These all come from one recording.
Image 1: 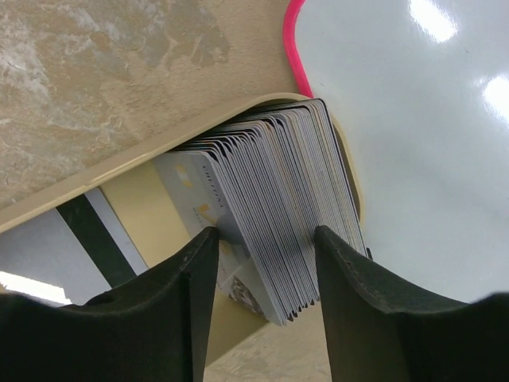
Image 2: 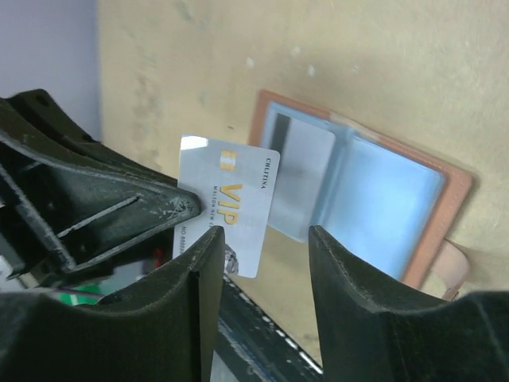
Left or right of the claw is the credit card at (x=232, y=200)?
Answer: Left.
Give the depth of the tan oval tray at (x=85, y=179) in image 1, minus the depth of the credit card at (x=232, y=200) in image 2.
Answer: -2.3 inches.
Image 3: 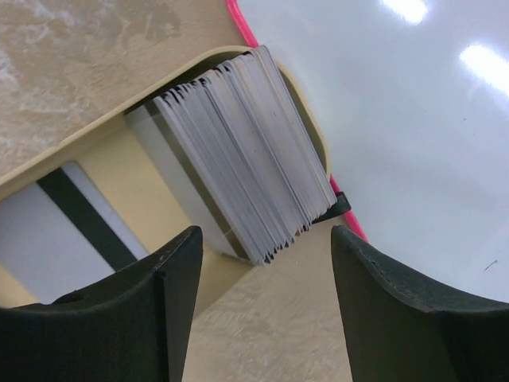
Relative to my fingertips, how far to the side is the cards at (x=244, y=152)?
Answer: Left: 0.4 inches.
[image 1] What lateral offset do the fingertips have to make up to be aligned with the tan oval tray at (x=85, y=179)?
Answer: Left: 2.9 inches.
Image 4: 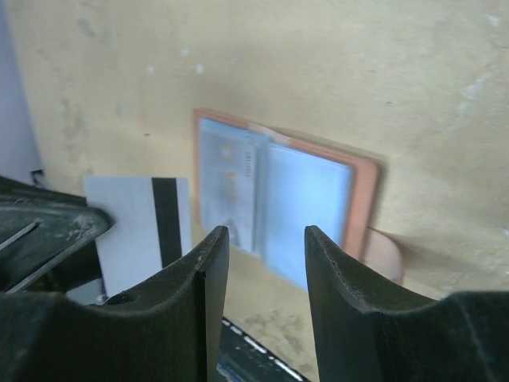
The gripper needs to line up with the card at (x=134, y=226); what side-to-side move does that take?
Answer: Left: 2.9 inches.
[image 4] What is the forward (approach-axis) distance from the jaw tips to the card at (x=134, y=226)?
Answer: Roughly 0.9 inches.
